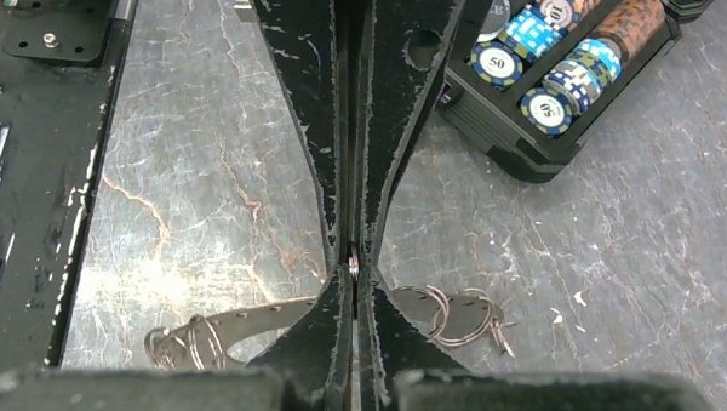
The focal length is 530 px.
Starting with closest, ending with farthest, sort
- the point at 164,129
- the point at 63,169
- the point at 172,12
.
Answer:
the point at 63,169 < the point at 164,129 < the point at 172,12

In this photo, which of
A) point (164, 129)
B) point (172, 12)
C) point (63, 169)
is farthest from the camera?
point (172, 12)

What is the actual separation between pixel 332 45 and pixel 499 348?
297 mm

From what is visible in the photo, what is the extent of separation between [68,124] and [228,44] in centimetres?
13.8

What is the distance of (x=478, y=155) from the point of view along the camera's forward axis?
1.387 feet

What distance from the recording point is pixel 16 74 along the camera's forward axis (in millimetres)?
390

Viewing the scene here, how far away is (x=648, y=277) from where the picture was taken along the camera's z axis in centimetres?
40.1

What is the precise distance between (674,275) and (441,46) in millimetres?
377

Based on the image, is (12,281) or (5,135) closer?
(12,281)

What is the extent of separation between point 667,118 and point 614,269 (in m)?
0.17

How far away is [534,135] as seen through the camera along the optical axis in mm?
371

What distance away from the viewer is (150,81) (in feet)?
1.34

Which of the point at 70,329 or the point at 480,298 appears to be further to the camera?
the point at 480,298

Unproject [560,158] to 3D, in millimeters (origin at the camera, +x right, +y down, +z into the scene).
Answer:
(137, -33, 365)

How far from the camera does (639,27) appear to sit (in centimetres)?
41.3

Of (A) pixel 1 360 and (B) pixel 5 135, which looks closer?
(A) pixel 1 360

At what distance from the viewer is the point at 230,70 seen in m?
0.42

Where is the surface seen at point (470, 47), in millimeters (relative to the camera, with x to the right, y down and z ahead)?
(34, -51, 169)

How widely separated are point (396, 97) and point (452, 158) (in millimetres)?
304

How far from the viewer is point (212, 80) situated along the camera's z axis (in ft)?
1.37

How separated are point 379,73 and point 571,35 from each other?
0.35 metres

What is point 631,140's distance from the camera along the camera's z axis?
45.4cm

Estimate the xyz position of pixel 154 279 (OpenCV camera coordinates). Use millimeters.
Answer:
(-139, 49, 345)
